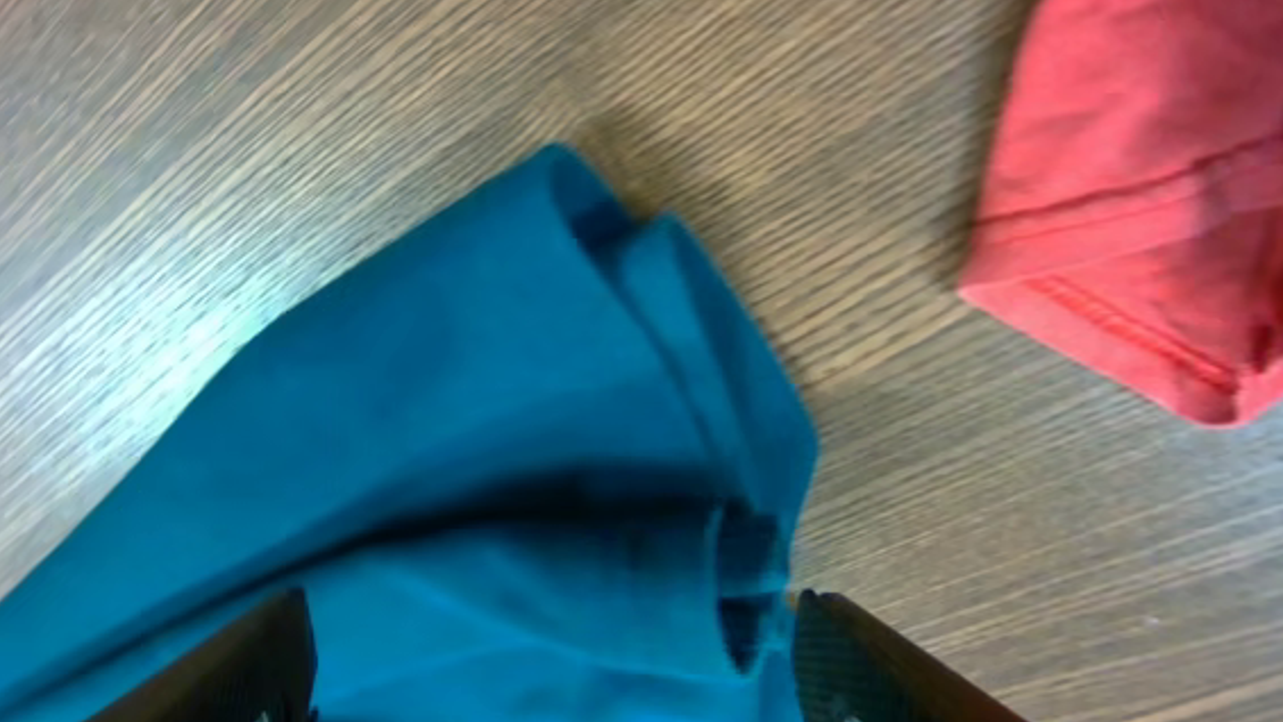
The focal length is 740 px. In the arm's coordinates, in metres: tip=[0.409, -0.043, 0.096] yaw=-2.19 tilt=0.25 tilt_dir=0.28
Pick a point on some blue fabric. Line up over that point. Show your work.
Blue fabric: pixel (498, 448)
Where the gripper would land: (641, 401)
Error right in the picture ≈ -0.037 m
Error up in the picture ≈ -0.017 m
Picture right, in the arm's axes = (cos(yaw), sin(yaw)) = (cos(-2.19), sin(-2.19)) = (-0.580, -0.814)
Picture up, in the arm's axes = (-sin(yaw), cos(yaw)) = (0.814, -0.580)
Move = error right * picture right + error up * picture up = -0.037 * (-0.580, -0.814) + (-0.017) * (0.814, -0.580) = (0.008, 0.040) m
New position = tip + move = (0.409, -0.043) + (0.008, 0.040) = (0.417, -0.003) m
Length of the move = sqrt(0.008^2 + 0.040^2) = 0.041 m
Lined up before the move (within 0.02 m)? 0.041 >= 0.02, so no
